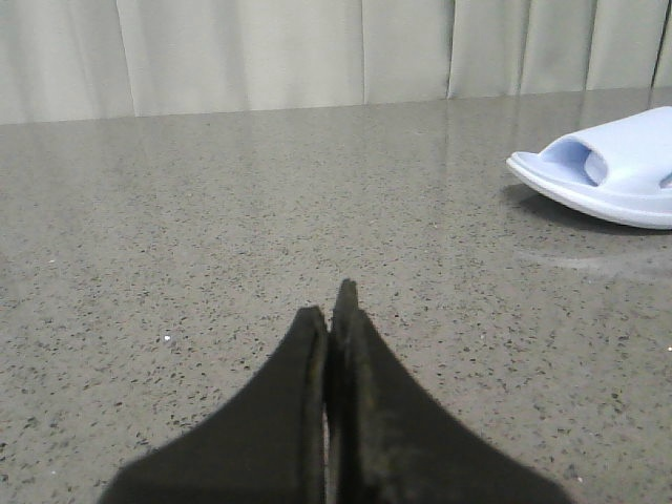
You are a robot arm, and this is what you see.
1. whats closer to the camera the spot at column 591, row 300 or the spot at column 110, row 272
The spot at column 591, row 300
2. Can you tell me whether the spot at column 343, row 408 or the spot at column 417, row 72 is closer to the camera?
The spot at column 343, row 408
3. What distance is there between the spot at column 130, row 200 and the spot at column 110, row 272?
About 0.128 metres
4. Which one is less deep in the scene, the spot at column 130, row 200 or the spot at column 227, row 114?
The spot at column 130, row 200
